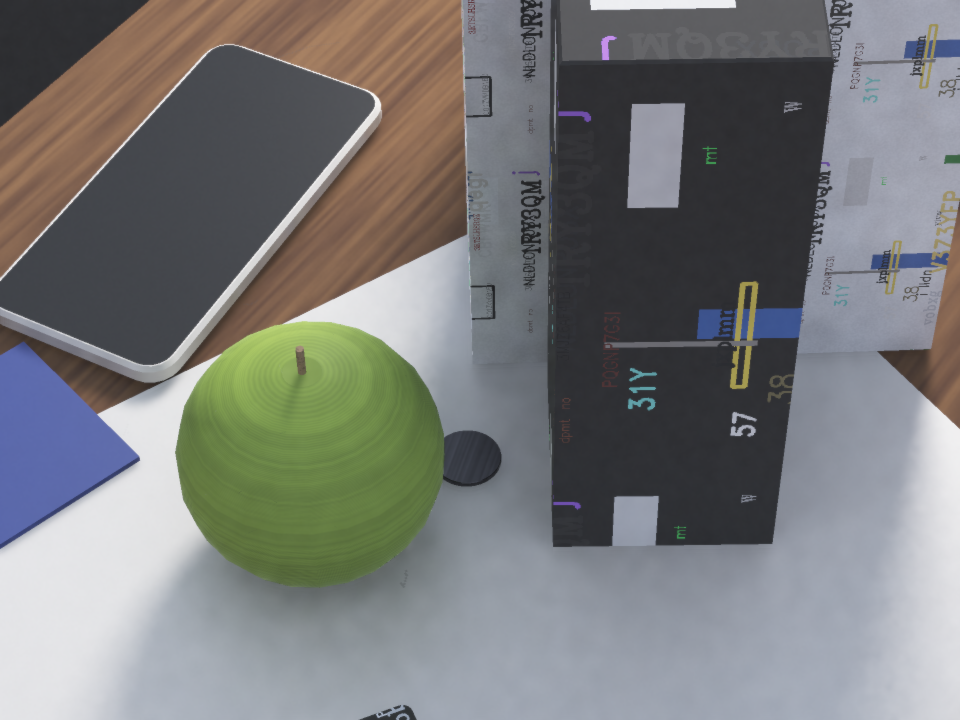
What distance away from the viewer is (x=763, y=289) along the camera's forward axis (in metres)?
0.654

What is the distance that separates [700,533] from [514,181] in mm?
125

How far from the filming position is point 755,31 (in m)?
0.598

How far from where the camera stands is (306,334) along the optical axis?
0.705 meters

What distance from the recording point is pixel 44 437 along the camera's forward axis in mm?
773

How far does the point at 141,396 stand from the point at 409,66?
18.7 cm

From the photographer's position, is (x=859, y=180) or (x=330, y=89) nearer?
(x=859, y=180)

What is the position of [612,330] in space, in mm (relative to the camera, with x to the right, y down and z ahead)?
(38, -8, 666)

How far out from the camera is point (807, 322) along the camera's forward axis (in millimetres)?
783

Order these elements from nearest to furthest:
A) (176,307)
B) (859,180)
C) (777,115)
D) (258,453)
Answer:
(777,115)
(258,453)
(859,180)
(176,307)

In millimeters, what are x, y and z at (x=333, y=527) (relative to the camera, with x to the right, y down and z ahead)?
(-43, 49, 686)

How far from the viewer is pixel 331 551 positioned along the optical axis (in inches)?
27.23

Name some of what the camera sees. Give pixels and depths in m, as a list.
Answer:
- box (678, 261): 0.645 m

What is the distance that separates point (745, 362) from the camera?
67.7cm

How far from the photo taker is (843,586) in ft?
2.397

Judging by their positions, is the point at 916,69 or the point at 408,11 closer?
the point at 916,69

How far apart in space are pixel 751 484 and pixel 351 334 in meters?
0.130

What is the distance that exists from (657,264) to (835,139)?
0.343ft
